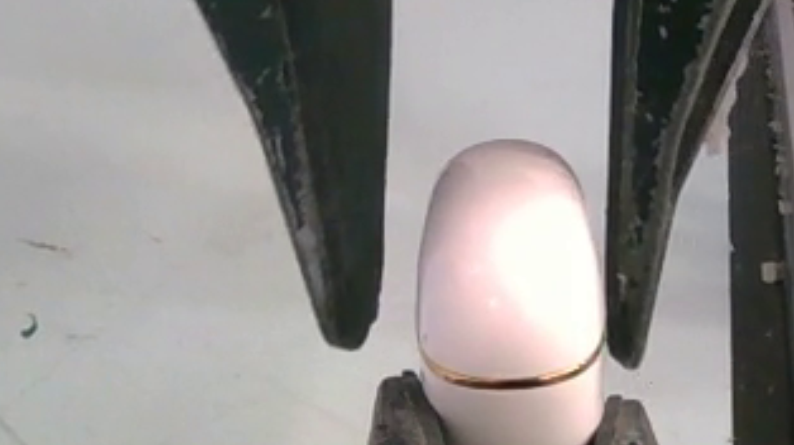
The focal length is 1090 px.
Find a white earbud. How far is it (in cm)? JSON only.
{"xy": [509, 279], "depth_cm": 12.2}
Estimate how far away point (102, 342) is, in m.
0.38
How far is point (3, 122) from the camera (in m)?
0.47
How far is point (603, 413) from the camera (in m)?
0.14
